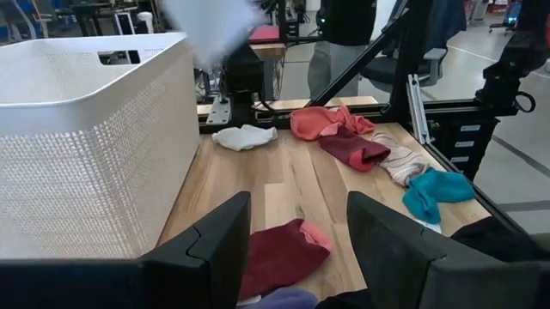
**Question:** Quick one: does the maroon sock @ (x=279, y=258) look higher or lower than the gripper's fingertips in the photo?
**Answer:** lower

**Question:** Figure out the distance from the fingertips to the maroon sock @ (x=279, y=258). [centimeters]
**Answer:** 24.0

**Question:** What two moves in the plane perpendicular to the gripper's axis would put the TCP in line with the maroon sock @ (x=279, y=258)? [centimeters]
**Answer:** 0.7 left and 16.9 down

